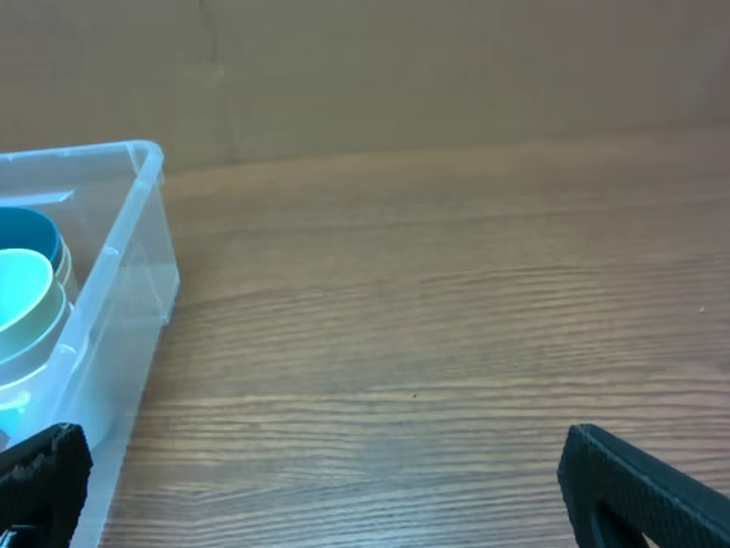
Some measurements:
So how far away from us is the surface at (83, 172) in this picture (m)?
About 0.429 metres.
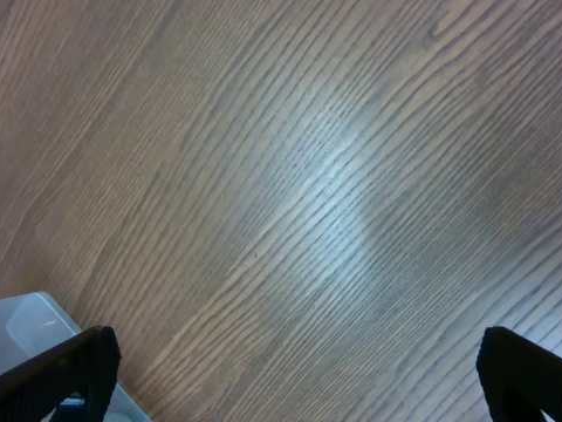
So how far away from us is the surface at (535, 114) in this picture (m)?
About 0.274 metres.
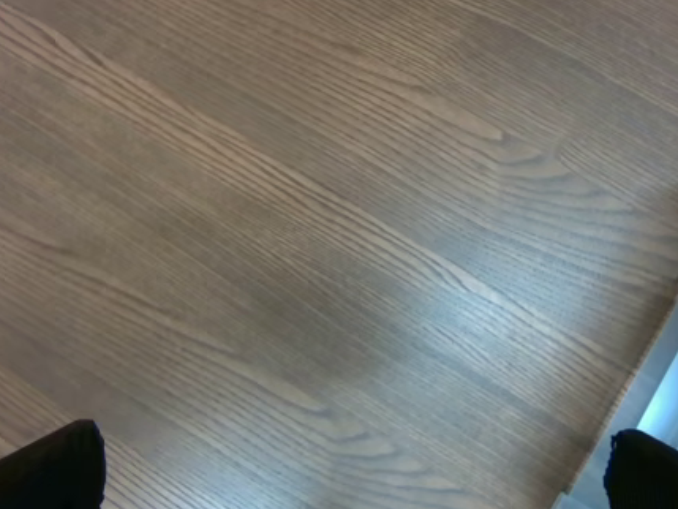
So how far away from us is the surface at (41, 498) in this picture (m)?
About 0.078 metres.
